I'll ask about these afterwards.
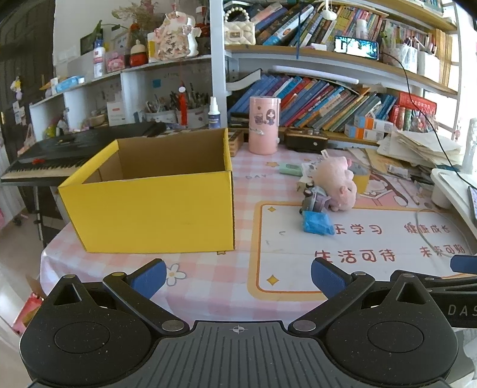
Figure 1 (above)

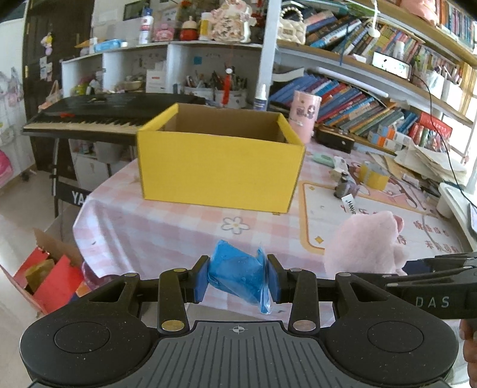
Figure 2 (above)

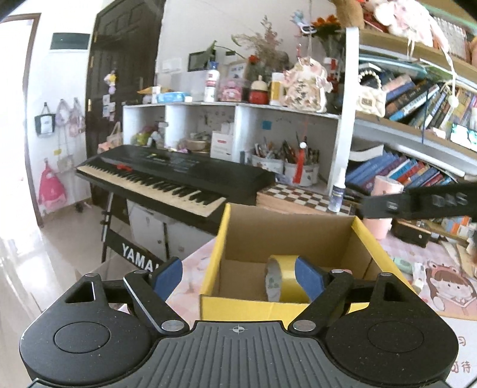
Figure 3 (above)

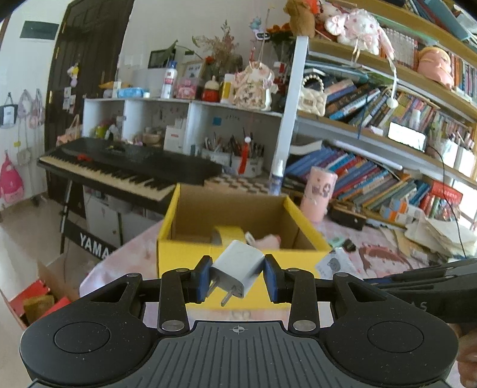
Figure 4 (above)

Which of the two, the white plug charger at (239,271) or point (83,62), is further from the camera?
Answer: point (83,62)
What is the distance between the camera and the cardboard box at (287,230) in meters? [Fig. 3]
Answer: 0.378
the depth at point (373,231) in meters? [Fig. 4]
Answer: 0.680
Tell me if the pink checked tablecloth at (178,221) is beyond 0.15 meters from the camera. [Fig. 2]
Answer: Yes
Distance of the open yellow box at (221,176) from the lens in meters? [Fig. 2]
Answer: 0.318
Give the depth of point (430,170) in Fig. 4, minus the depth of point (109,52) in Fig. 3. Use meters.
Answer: -0.739
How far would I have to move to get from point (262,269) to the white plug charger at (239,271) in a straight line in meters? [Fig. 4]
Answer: 0.017
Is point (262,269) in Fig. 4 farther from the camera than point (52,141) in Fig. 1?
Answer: No
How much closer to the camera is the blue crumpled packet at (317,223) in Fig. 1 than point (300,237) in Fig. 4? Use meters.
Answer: 0.069
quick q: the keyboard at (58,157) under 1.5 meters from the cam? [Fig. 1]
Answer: Yes
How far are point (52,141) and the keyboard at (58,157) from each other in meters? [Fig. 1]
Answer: 0.293
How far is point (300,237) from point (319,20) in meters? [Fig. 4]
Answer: 0.759
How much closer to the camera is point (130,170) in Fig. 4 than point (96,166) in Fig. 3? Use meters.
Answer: 0.151
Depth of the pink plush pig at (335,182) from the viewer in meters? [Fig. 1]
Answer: 0.365
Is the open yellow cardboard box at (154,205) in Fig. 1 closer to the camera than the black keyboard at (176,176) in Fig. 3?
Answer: Yes
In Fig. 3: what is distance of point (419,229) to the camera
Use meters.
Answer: 0.482
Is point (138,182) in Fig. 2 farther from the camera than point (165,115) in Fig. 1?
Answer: No
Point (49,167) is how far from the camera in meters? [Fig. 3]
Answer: 1.612
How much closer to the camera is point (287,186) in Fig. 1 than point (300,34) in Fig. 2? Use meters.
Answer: 0.143
